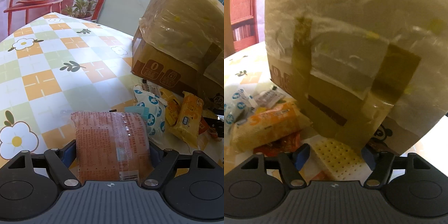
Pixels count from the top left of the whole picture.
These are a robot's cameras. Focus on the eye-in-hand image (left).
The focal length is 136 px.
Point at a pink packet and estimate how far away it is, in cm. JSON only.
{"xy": [111, 144], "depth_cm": 12.4}
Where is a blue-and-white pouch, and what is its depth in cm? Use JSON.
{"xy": [152, 113], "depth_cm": 19.0}
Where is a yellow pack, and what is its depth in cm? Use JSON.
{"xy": [186, 120], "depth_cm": 19.9}
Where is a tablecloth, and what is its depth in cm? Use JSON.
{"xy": [44, 64], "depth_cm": 21.9}
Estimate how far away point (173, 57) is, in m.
0.21
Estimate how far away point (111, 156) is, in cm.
11.9
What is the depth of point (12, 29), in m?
0.57
